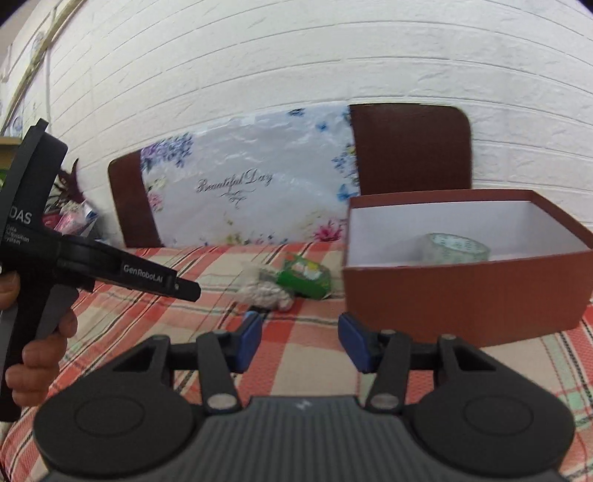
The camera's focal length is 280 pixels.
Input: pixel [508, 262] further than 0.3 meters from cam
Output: no
